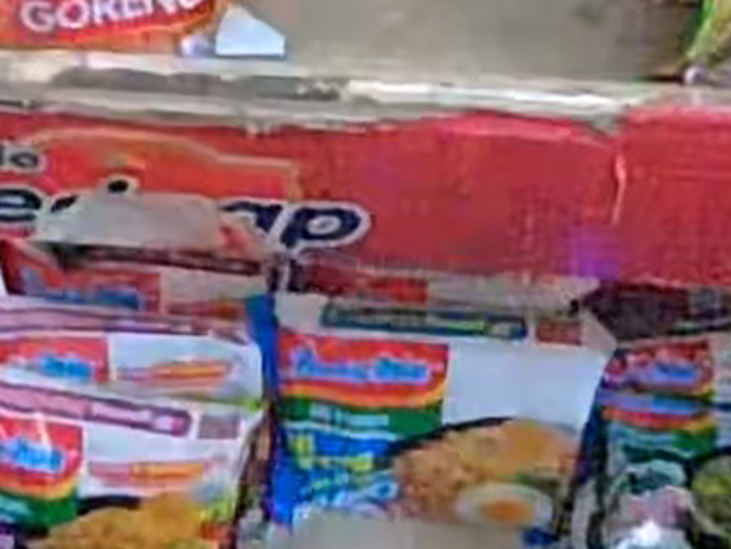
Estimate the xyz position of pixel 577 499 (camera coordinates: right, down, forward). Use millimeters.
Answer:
(97, 103, 650)

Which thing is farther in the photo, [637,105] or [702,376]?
[702,376]

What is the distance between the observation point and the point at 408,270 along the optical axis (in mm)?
657

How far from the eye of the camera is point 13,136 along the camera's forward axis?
1.139 ft

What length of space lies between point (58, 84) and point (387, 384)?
332 millimetres

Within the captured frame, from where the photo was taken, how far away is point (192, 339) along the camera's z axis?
24.89 inches

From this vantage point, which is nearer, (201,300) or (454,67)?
(454,67)

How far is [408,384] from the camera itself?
2.104 feet

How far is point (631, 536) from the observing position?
2.031 feet

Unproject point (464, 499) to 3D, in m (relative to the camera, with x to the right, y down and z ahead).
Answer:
(0.047, 0.109, 0.678)

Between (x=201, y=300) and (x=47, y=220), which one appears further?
(x=201, y=300)

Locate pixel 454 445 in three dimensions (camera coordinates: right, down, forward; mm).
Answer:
(41, 80, 657)

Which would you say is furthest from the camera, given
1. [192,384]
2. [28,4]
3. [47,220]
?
[192,384]

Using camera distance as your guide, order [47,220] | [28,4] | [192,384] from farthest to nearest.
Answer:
1. [192,384]
2. [47,220]
3. [28,4]

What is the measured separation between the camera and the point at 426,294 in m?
0.657

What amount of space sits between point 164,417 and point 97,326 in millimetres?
61

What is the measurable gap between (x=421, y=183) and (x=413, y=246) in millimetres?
30

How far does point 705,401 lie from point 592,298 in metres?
0.075

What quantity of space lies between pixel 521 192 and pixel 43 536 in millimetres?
268

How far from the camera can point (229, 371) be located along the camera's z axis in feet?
2.082

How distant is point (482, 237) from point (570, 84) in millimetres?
329

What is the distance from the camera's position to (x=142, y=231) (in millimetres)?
366

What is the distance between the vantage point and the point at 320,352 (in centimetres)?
63.8
